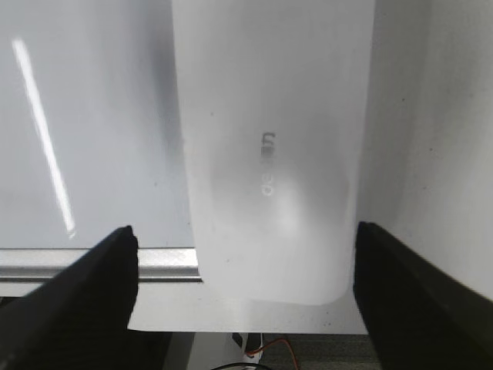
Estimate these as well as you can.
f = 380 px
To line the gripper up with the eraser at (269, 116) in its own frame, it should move 0.4 inches to the right and 1.4 inches up.
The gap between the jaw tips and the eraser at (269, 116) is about 1.9 inches.
